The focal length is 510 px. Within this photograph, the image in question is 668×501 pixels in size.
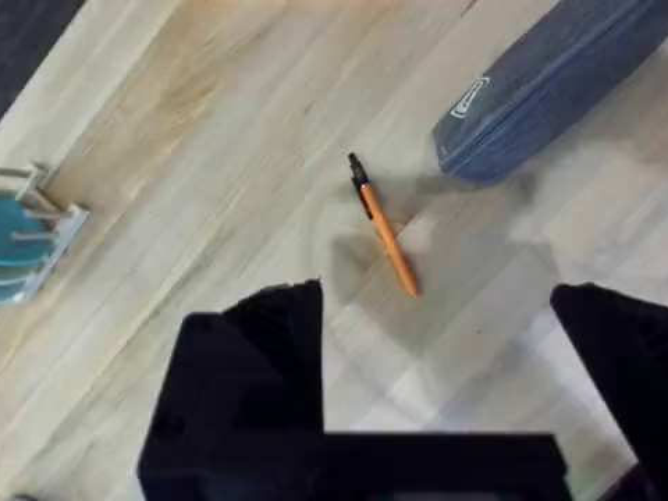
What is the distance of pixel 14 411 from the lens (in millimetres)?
551

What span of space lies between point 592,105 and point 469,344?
227 millimetres

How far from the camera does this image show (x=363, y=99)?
18.81 inches

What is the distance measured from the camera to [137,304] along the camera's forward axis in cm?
52.3

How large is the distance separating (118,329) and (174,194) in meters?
0.154

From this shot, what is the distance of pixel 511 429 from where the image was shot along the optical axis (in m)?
0.463

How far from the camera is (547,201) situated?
453 mm

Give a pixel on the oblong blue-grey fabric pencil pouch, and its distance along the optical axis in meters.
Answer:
[555, 85], 0.360 meters

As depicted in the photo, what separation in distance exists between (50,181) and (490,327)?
47.4cm

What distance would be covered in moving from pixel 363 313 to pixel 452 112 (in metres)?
0.199

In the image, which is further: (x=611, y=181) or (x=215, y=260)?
(x=215, y=260)

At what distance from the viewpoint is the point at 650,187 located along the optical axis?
0.438 meters

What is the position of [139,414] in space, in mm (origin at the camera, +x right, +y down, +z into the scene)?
(-203, 171, 525)

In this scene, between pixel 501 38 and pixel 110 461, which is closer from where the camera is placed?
pixel 501 38

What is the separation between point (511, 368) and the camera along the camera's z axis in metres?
0.461

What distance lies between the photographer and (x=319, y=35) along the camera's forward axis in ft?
1.587

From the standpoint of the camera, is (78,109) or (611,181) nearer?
(611,181)

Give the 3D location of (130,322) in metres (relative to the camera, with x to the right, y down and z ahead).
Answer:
(-0.213, 0.075, 0.525)
